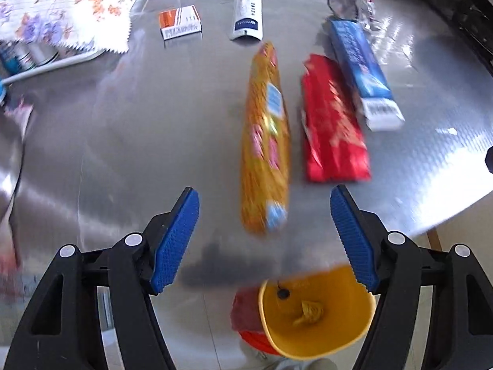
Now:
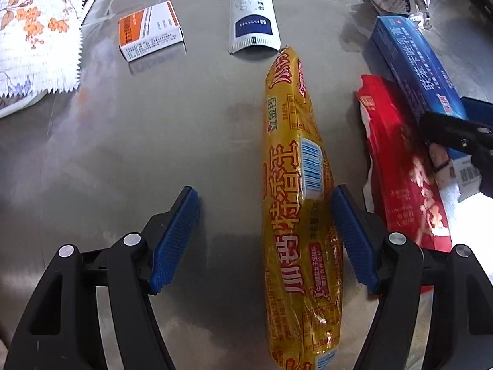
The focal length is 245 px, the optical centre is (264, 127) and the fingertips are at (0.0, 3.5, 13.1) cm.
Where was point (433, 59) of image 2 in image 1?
[366, 47]
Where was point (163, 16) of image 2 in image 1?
[189, 14]
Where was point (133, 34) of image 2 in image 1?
[170, 22]
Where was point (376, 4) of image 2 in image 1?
[335, 15]
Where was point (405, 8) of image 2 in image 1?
[354, 16]
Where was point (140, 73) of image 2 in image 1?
[170, 49]
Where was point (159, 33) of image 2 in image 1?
[187, 23]
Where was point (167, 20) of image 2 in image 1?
[192, 17]
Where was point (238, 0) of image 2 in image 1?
[238, 9]
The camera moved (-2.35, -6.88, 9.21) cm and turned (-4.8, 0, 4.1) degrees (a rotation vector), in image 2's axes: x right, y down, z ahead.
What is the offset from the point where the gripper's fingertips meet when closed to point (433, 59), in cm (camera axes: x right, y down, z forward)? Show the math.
Match in image 1: (366, 47)
Lens distortion: too large to triangulate
Depth by eye ≈ 15.4 cm
Right of the camera ≈ 13.2 cm
Down from the camera ≈ -5.4 cm
Offset = (right, down, depth) - fingertips = (13.2, -5.4, 15.4) - (0.0, 3.5, 13.1) = (13.2, -8.9, 2.3) cm
Between the fingers? no
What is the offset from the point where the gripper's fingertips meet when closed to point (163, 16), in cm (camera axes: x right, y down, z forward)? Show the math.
Match in image 1: (189, 14)
Lens distortion: too large to triangulate
Depth by eye ≈ 17.4 cm
Right of the camera ≈ -8.3 cm
Down from the camera ≈ -9.1 cm
Offset = (right, down, depth) - fingertips = (-8.3, -9.1, 17.4) - (0.0, 3.5, 13.1) = (-8.3, -12.6, 4.3) cm
Between the fingers? no
